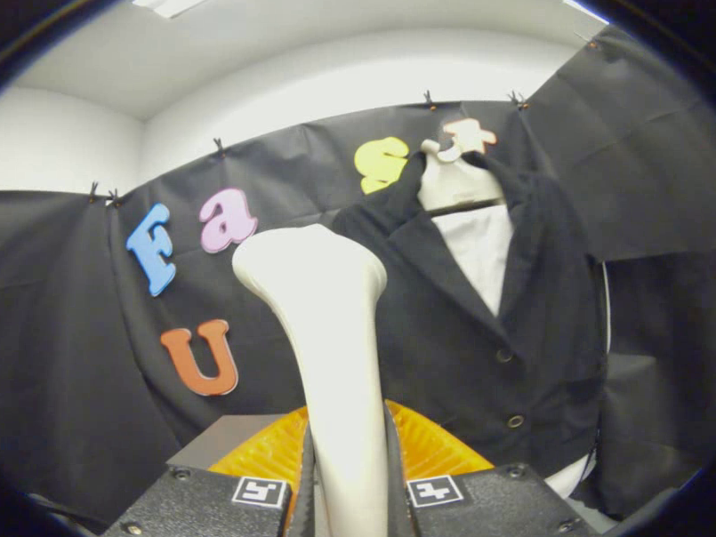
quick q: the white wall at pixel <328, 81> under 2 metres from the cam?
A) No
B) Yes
B
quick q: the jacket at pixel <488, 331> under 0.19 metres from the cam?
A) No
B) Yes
A
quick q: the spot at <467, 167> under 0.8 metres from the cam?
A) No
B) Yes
B
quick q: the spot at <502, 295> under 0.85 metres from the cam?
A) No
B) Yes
B
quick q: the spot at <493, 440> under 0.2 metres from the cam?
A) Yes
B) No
B
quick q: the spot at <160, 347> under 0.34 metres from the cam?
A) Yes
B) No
B
